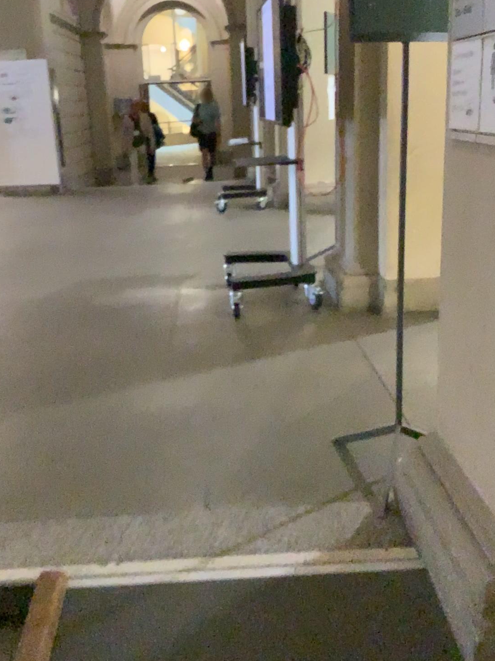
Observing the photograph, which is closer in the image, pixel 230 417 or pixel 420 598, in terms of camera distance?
pixel 420 598

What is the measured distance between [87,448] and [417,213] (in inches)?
84.1

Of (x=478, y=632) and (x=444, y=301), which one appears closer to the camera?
(x=478, y=632)

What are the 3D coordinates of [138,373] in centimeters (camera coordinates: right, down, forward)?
(-53, 21, 357)

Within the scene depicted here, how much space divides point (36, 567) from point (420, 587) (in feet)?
3.51

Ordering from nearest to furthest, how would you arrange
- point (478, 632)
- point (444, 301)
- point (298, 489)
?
1. point (478, 632)
2. point (444, 301)
3. point (298, 489)

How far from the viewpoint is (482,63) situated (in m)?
1.62

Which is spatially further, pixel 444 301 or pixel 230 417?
pixel 230 417

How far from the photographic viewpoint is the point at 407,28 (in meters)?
2.08

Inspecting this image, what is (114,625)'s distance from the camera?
1.90m

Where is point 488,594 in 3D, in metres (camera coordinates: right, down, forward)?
(0.55, 0.60, 1.73)

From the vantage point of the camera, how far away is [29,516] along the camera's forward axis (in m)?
2.38

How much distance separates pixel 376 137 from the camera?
412 cm

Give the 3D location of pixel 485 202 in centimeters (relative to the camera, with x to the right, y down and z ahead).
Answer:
(54, -29, 167)

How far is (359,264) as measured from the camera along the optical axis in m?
4.58

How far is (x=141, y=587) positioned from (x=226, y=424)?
1032 millimetres

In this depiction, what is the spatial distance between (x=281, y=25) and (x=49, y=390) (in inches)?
88.3

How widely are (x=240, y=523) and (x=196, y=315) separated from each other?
2.20 meters

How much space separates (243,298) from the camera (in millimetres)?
4639

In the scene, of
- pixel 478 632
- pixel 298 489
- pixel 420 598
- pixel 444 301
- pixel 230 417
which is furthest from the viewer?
pixel 230 417

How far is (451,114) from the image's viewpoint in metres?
1.88

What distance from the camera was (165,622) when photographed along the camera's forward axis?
1905 millimetres

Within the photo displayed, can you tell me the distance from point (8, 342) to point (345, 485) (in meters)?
2.32
